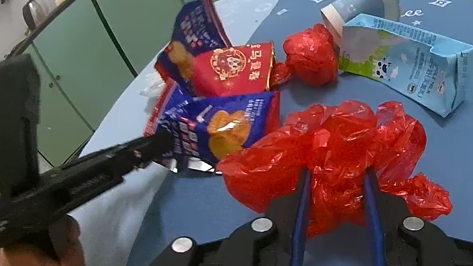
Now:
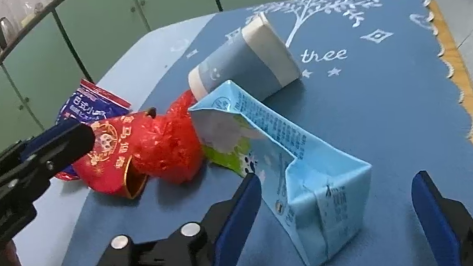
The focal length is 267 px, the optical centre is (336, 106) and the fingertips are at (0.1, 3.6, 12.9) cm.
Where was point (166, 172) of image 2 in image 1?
[321, 69]
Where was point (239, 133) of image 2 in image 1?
[377, 44]
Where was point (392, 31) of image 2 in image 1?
[450, 0]
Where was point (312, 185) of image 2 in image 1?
[453, 51]
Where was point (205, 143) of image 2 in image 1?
[344, 55]
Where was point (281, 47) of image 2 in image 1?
out of view
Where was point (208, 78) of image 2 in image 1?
[346, 11]
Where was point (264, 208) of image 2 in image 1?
[396, 93]
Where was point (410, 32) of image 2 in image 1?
[463, 2]
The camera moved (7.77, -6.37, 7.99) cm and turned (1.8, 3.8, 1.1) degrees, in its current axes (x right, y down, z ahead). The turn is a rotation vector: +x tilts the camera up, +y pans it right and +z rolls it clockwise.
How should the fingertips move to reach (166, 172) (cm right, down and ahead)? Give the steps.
Match in image 1: (321, 69)
Lens distortion: too large to triangulate
Depth by eye ~ 13.9 cm
Right of the camera ~ -10.7 cm
Down from the camera ~ 4.2 cm
Offset = (right, down, depth) - fingertips = (-10.7, 4.2, 13.9) - (0.1, 3.6, 12.9) = (-10.8, 0.6, 1.0) cm
Between the fingers? no
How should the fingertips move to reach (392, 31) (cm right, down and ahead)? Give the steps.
Match in image 1: (450, 0)
Lens distortion: too large to triangulate
Depth by eye ~ 26.4 cm
Right of the camera ~ 5.8 cm
Down from the camera ~ -7.7 cm
Offset = (right, down, depth) - fingertips = (5.8, -7.7, 26.4) - (0.1, 3.6, 12.9) = (5.7, -11.3, 13.5) cm
Between the fingers? no
